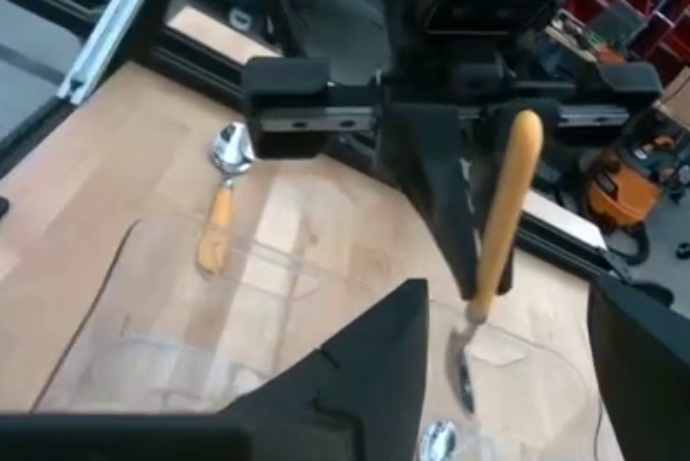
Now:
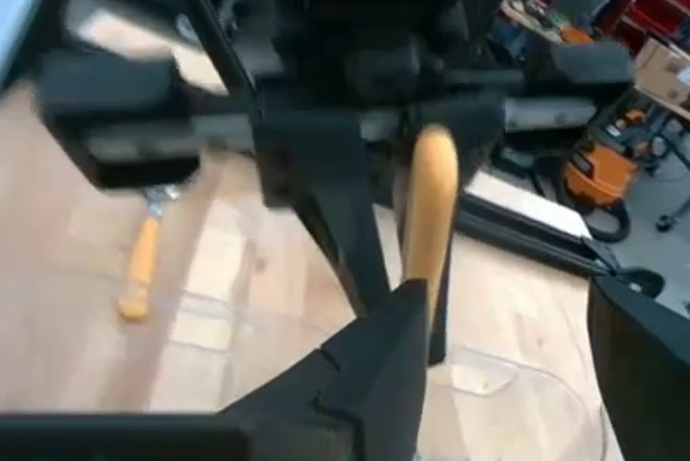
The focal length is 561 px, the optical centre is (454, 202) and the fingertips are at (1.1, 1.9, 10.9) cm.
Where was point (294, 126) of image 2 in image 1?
[410, 112]
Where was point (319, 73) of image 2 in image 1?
[424, 76]
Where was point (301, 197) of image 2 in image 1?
[406, 167]
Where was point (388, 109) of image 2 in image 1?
[473, 105]
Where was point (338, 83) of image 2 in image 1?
[441, 84]
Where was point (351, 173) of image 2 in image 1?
[449, 150]
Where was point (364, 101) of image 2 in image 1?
[458, 98]
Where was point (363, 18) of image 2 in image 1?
[463, 38]
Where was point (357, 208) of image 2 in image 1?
[451, 177]
